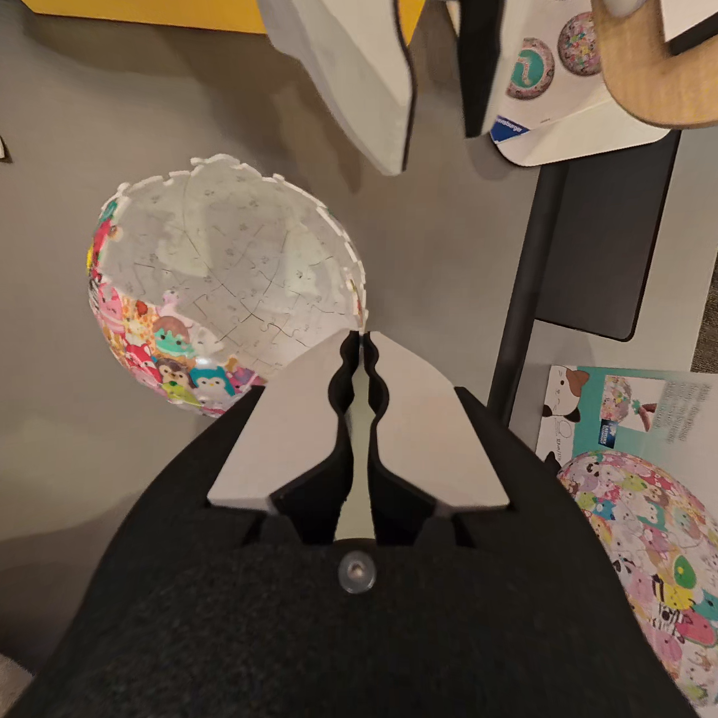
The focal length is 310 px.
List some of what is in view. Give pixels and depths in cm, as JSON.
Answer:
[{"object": "grey tabletop", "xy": [54, 113], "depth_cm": 21.6}, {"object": "half-built puzzle ball", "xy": [217, 287], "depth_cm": 15.7}]

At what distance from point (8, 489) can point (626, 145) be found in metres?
0.550

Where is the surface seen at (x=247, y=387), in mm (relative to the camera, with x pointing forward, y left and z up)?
(122, 45, -12)

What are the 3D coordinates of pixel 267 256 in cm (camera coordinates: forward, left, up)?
(15.9, 4.8, 5.3)

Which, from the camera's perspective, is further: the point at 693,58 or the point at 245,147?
the point at 245,147

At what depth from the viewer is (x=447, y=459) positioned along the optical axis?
7.2cm

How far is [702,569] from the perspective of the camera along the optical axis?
0.141 metres

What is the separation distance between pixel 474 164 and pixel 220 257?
8.59 inches

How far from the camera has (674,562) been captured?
0.152 m

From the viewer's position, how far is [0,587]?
219 mm

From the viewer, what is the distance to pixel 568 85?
0.798ft

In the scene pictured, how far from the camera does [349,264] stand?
13.7cm

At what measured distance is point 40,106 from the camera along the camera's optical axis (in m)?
0.215

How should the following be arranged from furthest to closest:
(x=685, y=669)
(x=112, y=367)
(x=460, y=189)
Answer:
1. (x=460, y=189)
2. (x=112, y=367)
3. (x=685, y=669)

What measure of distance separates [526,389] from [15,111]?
0.431 metres

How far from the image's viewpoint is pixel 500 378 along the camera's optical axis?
257 mm

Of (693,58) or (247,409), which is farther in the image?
(693,58)

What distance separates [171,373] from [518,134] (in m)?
0.302
